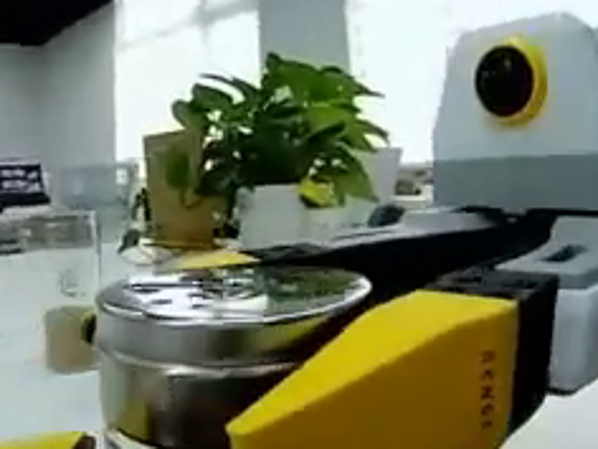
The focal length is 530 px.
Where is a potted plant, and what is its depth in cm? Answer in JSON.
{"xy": [282, 143], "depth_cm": 90.7}
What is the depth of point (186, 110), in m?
0.996
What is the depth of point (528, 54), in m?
0.138
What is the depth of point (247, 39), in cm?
324.1
